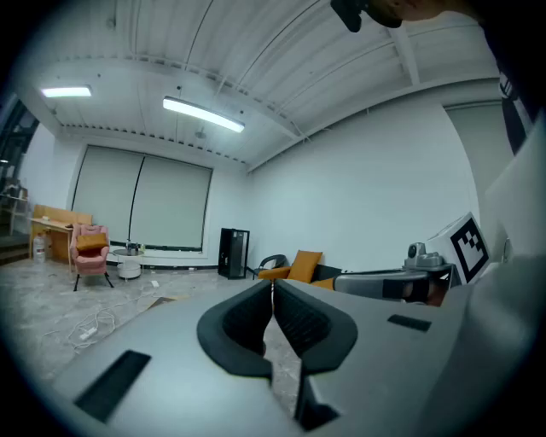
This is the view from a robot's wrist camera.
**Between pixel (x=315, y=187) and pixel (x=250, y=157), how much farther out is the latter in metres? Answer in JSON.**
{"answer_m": 1.40}

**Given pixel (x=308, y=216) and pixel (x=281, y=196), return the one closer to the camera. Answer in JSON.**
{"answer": "pixel (x=308, y=216)"}

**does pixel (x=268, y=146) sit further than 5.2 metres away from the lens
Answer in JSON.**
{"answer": false}

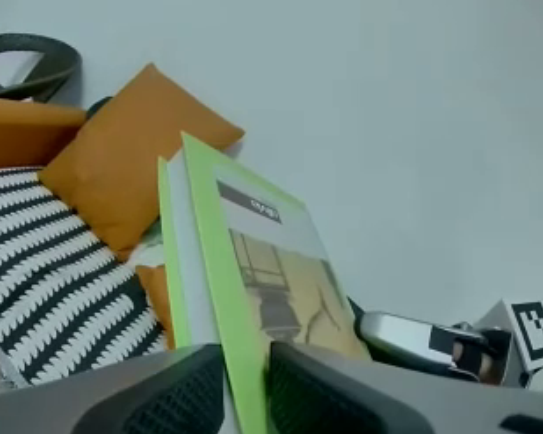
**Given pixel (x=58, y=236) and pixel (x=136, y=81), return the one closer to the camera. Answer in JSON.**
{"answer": "pixel (x=58, y=236)"}

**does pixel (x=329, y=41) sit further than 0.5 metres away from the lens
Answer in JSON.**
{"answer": true}

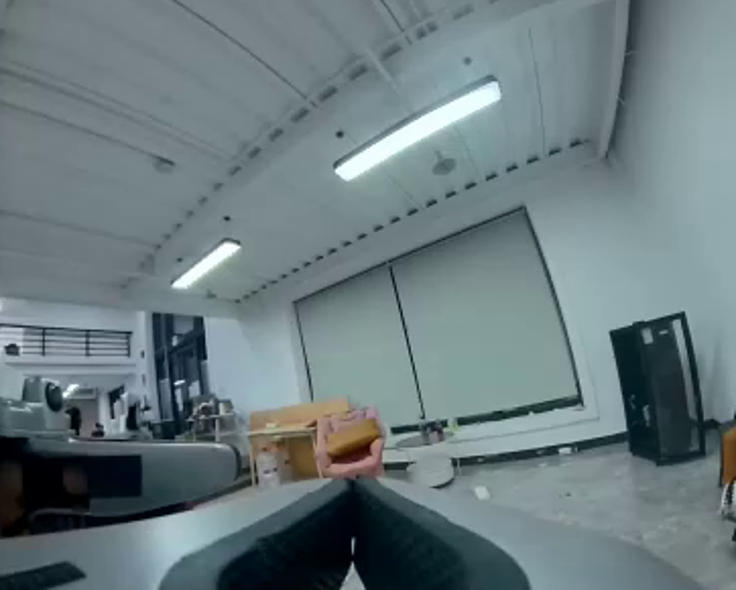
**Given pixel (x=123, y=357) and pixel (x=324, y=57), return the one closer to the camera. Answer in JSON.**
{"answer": "pixel (x=324, y=57)"}

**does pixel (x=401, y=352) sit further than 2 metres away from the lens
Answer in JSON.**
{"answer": true}

